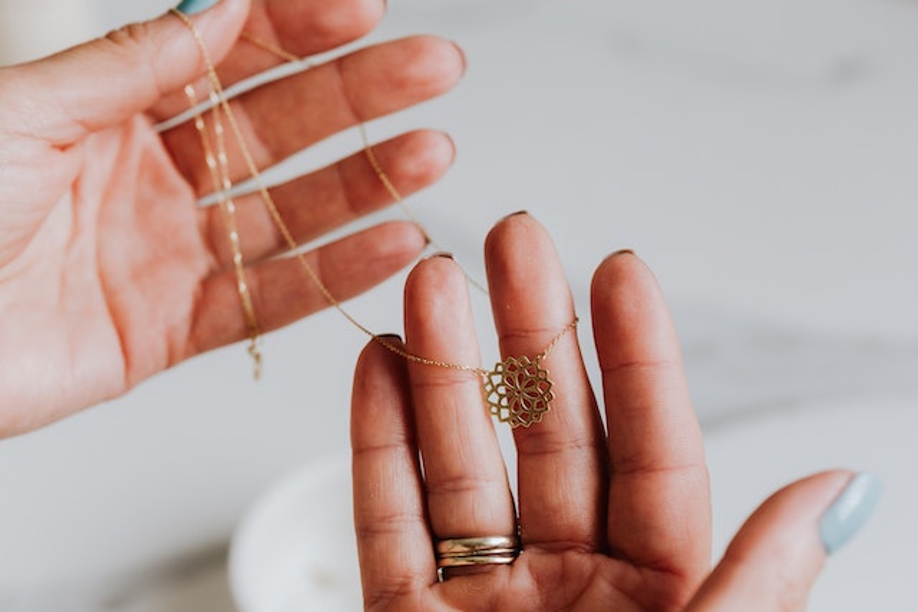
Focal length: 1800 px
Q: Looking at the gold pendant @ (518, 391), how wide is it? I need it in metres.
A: 0.016 metres.
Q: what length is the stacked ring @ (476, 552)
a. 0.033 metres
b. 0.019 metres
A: b.
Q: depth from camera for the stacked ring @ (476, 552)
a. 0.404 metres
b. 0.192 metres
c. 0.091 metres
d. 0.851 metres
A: a.
